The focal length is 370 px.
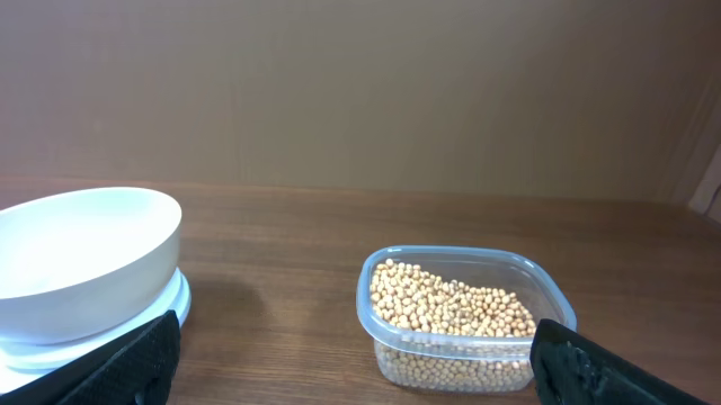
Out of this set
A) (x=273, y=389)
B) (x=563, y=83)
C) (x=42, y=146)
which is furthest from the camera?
(x=42, y=146)

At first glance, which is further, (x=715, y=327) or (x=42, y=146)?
(x=42, y=146)

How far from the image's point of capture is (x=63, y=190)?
0.598 meters

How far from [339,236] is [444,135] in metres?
0.246

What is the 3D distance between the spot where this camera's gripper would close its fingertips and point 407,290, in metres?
0.213

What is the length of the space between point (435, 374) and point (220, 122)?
0.503 meters

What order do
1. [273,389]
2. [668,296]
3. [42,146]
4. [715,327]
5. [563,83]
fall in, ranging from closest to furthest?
1. [273,389]
2. [715,327]
3. [668,296]
4. [563,83]
5. [42,146]

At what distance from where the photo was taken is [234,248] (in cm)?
46.2

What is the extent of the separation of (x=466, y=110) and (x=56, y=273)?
0.551 metres

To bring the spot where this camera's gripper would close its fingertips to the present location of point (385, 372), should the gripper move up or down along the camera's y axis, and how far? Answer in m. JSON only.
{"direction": "down", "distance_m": 0.101}

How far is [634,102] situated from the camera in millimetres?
557

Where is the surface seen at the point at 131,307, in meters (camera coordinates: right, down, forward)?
(-0.173, 0.081, 0.278)

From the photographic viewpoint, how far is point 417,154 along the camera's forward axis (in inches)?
23.93

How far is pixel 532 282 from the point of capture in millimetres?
317

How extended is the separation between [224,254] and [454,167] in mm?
388

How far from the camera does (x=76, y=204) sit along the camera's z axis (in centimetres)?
35.4

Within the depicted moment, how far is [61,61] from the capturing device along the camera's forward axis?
56.3 cm

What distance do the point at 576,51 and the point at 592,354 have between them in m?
0.587

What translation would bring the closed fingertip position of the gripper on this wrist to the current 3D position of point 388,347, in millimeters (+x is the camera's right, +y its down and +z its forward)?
(23, 70, 169)

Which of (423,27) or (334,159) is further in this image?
(334,159)

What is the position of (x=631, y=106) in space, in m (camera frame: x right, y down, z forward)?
(0.425, -0.148, 0.559)

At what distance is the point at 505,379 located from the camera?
0.265m

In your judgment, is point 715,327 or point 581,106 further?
point 581,106

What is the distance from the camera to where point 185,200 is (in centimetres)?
57.7

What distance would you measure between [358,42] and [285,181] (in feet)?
0.849

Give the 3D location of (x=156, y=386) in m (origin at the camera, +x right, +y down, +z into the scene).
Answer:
(-0.046, 0.043, 0.083)

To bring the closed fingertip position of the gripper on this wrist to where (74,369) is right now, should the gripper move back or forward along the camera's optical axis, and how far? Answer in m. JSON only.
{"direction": "back", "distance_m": 0.031}
